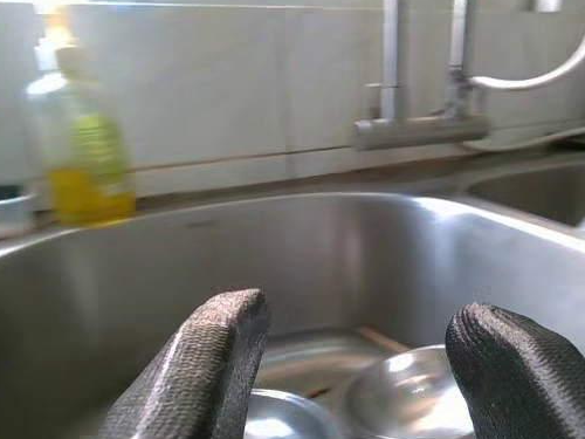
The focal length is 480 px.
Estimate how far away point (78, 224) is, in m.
0.432
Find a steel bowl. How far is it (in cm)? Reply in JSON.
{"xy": [401, 407], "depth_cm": 40.6}
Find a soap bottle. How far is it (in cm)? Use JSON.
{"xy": [77, 138], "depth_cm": 40.5}
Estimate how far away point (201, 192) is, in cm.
52.5
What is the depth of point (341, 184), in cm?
54.9
